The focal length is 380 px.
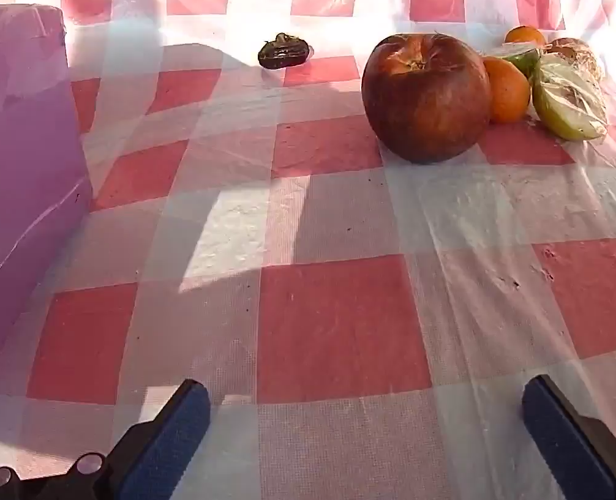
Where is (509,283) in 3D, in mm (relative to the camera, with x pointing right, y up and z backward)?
(76, -12, -128)

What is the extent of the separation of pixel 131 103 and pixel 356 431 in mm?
302

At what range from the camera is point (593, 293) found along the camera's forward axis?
0.389ft

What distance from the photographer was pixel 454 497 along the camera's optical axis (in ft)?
0.276

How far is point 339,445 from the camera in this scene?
100 millimetres

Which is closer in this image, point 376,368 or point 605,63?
point 376,368

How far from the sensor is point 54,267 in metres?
0.170

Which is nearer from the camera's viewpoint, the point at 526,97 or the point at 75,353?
the point at 75,353

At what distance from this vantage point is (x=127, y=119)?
27.0 centimetres

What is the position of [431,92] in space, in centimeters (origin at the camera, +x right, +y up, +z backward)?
(5.0, 6.8, -14.3)

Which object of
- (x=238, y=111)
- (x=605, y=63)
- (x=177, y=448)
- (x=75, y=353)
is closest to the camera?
(x=177, y=448)

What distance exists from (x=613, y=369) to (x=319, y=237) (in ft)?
0.417

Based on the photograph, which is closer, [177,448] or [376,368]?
[177,448]

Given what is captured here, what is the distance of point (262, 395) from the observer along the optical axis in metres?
0.115

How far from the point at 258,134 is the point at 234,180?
44 mm

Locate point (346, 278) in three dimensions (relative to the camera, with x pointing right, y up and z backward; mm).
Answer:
(14, -10, -140)

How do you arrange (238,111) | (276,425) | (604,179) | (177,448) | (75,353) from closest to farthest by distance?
(177,448) → (276,425) → (75,353) → (604,179) → (238,111)

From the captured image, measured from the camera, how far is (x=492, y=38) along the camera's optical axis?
0.966ft

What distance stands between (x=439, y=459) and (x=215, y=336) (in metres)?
0.086

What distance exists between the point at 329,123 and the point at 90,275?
0.507 ft

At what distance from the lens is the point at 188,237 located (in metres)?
0.167

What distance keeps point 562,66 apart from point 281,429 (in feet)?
0.819

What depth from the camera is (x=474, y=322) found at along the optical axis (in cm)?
12.0
